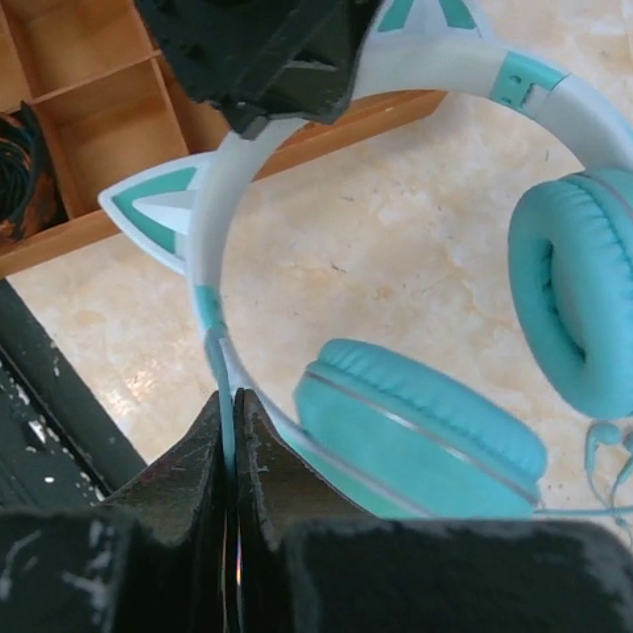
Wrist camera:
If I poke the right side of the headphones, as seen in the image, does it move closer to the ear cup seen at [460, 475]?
yes
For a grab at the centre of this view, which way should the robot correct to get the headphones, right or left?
right
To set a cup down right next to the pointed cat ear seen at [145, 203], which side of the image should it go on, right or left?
left
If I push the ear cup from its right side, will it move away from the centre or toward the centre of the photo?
toward the centre
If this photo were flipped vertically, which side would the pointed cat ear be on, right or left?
left
